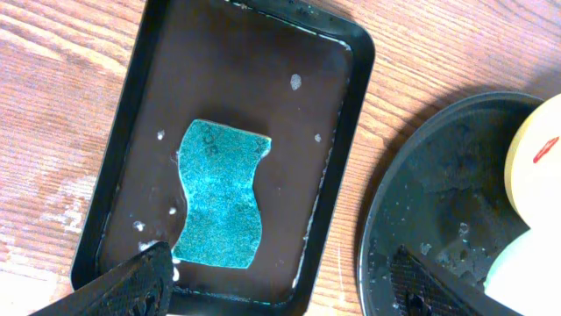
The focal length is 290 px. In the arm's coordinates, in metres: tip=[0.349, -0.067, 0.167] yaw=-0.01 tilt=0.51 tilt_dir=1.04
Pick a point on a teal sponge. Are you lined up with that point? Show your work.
Teal sponge: at (220, 193)
Spot straight below the gripper: (231, 192)
Error right in the picture: about -0.009 m
Error up in the picture: about -0.001 m
Picture right, in the arm's axes = (cos(yaw), sin(yaw)) = (cos(-0.01), sin(-0.01)) = (1.000, -0.010)
Picture up, in the arm's axes = (-sin(yaw), cos(yaw)) = (0.010, 1.000)
Move = error right * picture right + error up * picture up = -0.009 * (1.000, -0.010) + (-0.001) * (0.010, 1.000) = (-0.009, -0.001) m
Goal = tip + move = (0.349, -0.067) + (-0.009, -0.001) = (0.340, -0.068) m
Distance to move = sqrt((-0.009)^2 + (-0.001)^2) = 0.009 m
Lined up (within 0.02 m)? 0.009 < 0.02, so yes
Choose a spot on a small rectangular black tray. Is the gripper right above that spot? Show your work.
Small rectangular black tray: at (264, 53)
Spot straight below the gripper: (231, 192)
Error right in the picture: about 0.030 m
Error up in the picture: about 0.126 m
Picture right, in the arm's axes = (cos(yaw), sin(yaw)) = (cos(-0.01), sin(-0.01)) = (1.000, -0.010)
Picture up, in the arm's axes = (-sin(yaw), cos(yaw)) = (0.010, 1.000)
Move = error right * picture right + error up * picture up = 0.030 * (1.000, -0.010) + 0.126 * (0.010, 1.000) = (0.031, 0.126) m
Goal = tip + move = (0.349, -0.067) + (0.031, 0.126) = (0.380, 0.059) m
Distance to move = sqrt(0.031^2 + 0.126^2) = 0.130 m
Lined up (within 0.02 m)? 0.130 >= 0.02, so no
